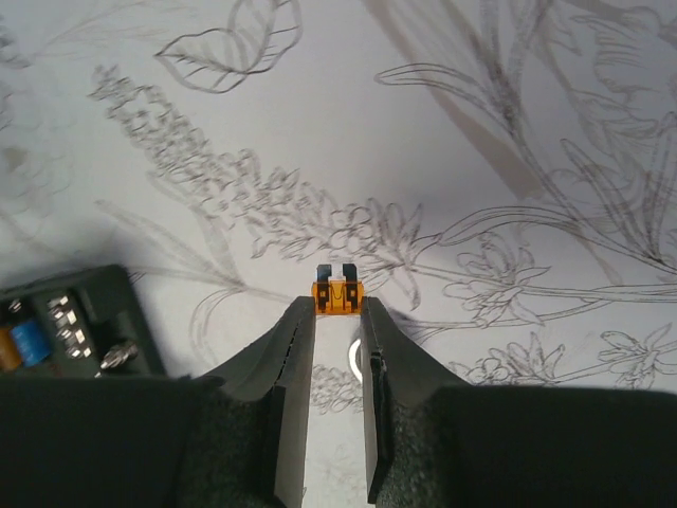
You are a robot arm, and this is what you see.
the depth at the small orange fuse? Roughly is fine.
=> 15 cm
